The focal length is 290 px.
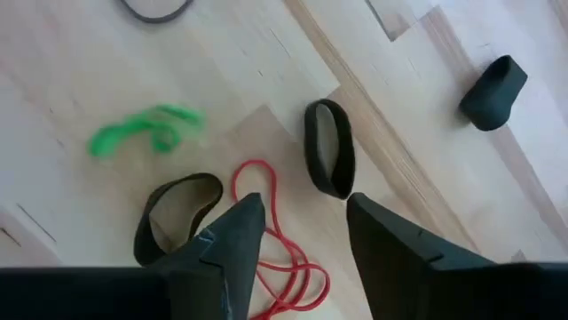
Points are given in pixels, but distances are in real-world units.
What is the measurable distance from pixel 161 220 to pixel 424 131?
0.172 meters

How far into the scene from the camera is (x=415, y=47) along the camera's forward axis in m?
0.185

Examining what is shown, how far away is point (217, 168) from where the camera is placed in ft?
0.536

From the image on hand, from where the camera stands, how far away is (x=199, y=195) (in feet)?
0.531

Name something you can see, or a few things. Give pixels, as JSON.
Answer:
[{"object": "green band", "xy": [142, 128]}, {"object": "red band", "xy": [288, 244]}]

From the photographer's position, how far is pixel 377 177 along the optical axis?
18.5 cm

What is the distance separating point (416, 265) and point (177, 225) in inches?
5.20

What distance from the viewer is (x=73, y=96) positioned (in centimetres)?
14.6

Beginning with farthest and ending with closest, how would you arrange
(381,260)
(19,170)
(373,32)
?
(373,32) → (19,170) → (381,260)

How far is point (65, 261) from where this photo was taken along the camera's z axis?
0.149 meters

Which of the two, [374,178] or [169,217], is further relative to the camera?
[374,178]

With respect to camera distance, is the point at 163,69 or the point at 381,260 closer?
the point at 381,260

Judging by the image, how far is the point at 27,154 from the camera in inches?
5.63

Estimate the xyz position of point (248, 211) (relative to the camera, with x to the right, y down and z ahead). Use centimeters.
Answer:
(-1.0, 1.6, 8.6)

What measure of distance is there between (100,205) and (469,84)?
24.1 cm

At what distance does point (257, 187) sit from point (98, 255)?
0.303 ft

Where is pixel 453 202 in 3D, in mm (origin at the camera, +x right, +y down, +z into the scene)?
(118, 31, 198)

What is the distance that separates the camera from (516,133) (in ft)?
0.678
